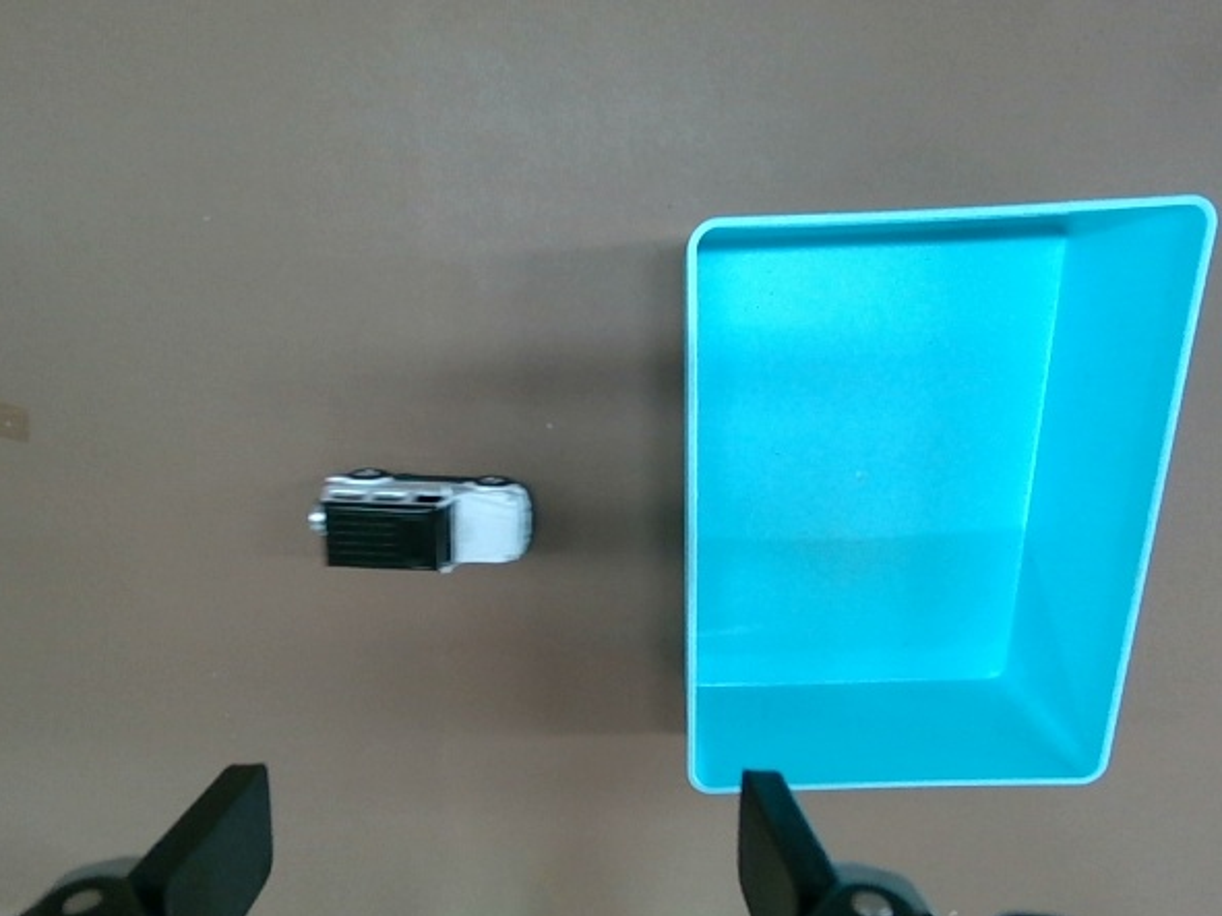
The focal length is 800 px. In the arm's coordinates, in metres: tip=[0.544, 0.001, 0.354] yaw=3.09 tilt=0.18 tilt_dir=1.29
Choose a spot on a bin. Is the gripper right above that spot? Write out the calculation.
Bin: at (1109, 478)
Where the gripper would land: (564, 431)
Error right in the image ≈ 0.301 m
Error up in the image ≈ -0.014 m
Image right, in the arm's axes = (cos(yaw), sin(yaw)) = (cos(3.09), sin(3.09)) = (-0.999, 0.052)
Image up, in the arm's axes = (-sin(yaw), cos(yaw)) = (-0.052, -0.999)
Move = error right · image right + error up · image up = 0.301 · (-0.999, 0.052) + (-0.014) · (-0.052, -0.999) = (-0.300, 0.030) m
Target = tip + move = (0.544, 0.001) + (-0.300, 0.030) = (0.244, 0.031) m
Length of the move = √((-0.300)² + 0.030²) = 0.301 m
Lined up (within 0.02 m)? 0.301 ≥ 0.02, so no
